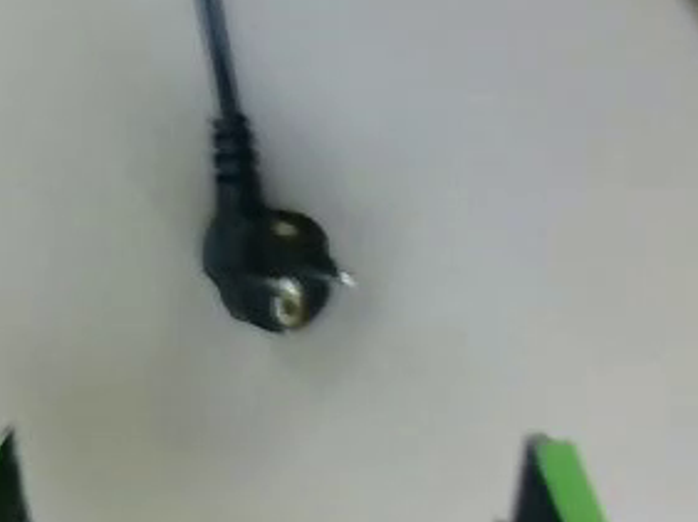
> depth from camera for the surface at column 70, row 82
The camera is 11.0in from the surface at column 70, row 82.
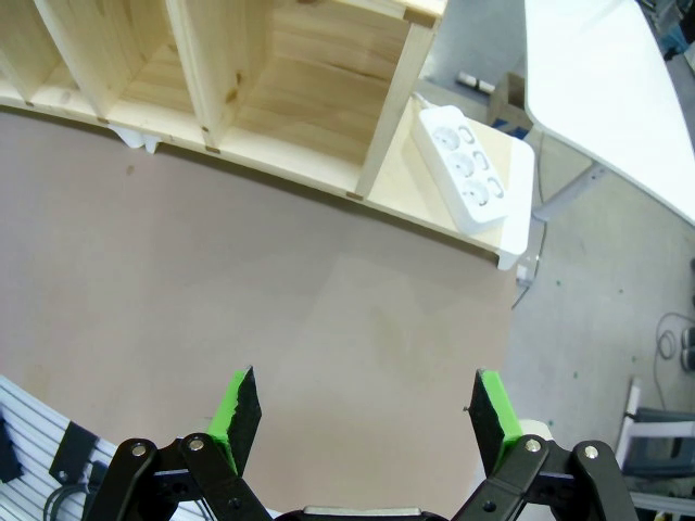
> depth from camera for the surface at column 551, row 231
The camera is 65.8in from the surface at column 551, row 231.
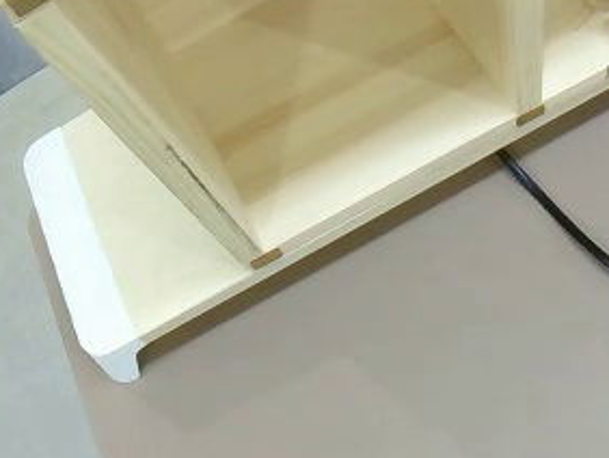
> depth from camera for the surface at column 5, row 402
The camera is 57.2in from the surface at column 5, row 402.
